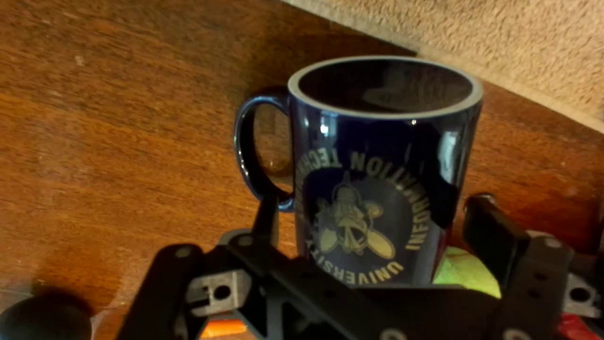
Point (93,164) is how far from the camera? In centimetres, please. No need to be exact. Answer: About 21cm.
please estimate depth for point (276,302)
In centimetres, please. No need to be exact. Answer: About 9cm.
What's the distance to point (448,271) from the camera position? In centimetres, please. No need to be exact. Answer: About 22cm.
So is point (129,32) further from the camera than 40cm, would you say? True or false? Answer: False.
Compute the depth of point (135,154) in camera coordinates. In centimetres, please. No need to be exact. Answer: About 21cm.
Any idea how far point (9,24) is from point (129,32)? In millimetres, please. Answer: About 57mm.
